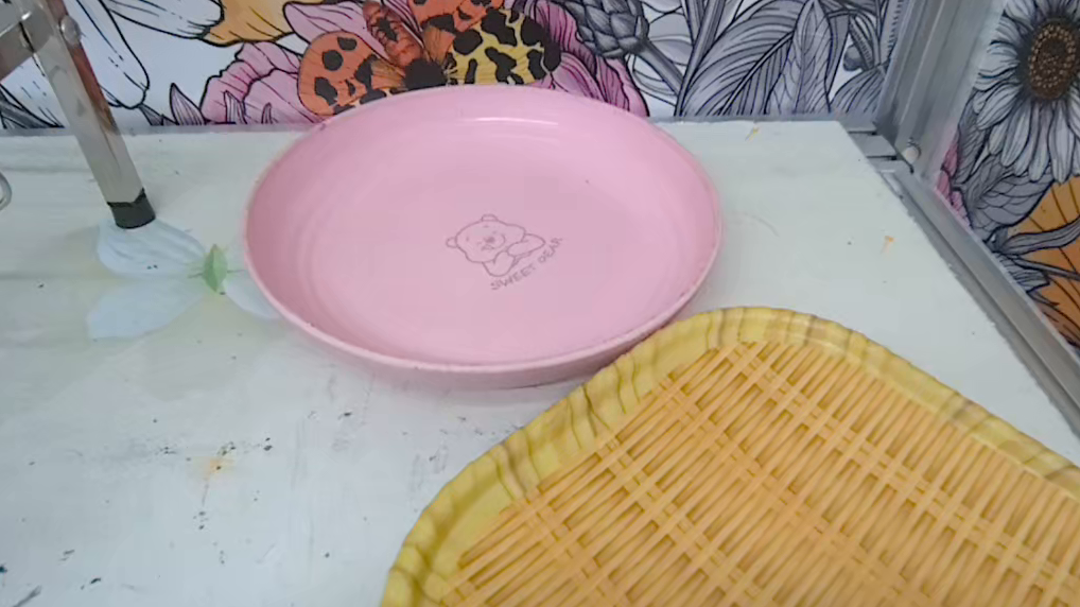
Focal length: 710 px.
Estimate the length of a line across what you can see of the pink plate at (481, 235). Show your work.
Actual span ≈ 19.1 cm
Edges: (245, 236), (719, 236)
Apparent span = 719 − 245 = 474 px
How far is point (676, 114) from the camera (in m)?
0.467
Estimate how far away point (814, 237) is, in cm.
34.5
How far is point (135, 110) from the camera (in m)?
0.414
